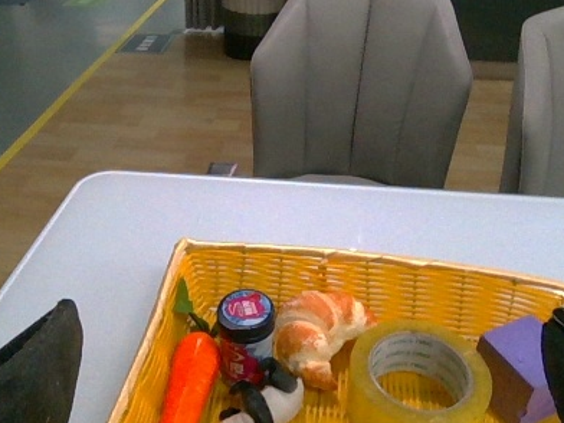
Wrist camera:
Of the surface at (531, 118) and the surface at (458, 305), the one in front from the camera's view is the surface at (458, 305).
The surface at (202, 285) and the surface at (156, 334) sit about 102 millimetres from each other.
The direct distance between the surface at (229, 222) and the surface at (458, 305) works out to 308 millimetres.
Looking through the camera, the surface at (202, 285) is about 555 millimetres away.
